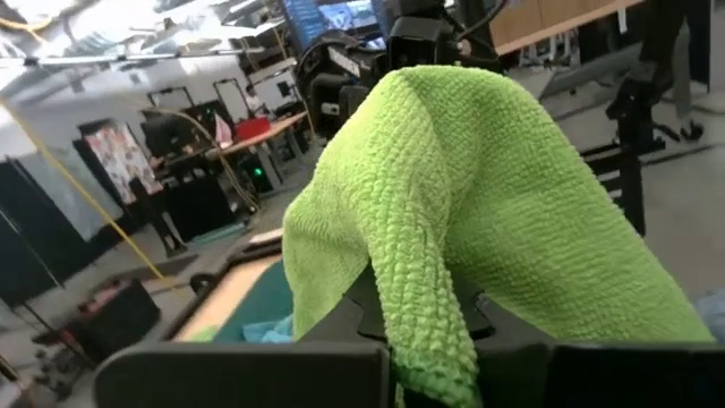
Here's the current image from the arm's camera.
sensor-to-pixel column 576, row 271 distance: 0.4 feet
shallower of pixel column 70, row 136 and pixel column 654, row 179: pixel column 654, row 179
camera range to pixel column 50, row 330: 8.3 feet
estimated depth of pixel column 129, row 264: 14.4 feet
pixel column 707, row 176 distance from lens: 7.1 feet
